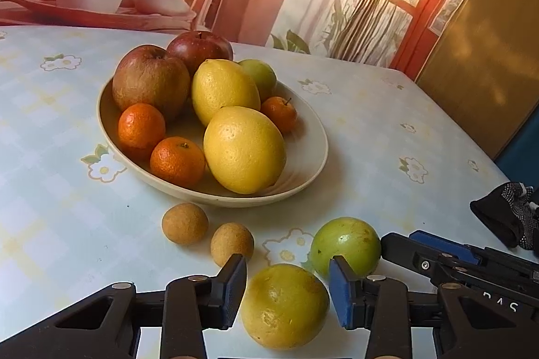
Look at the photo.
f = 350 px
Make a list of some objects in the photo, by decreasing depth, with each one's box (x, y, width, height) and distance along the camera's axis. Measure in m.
green apple: [238, 59, 39, 44], 0.311 m
cream ceramic bowl: [97, 79, 232, 129], 0.306 m
red apple: [166, 31, 67, 44], 0.274 m
yellow-green round fruit: [191, 59, 70, 67], 0.252 m
red apple: [112, 45, 79, 78], 0.232 m
yellow-green round fruit: [203, 107, 83, 87], 0.217 m
small brown round fruit: [210, 222, 45, 45], 0.197 m
small brown round fruit: [162, 202, 47, 43], 0.196 m
green apple: [308, 217, 73, 63], 0.194 m
yellow-green round fruit: [241, 264, 88, 86], 0.157 m

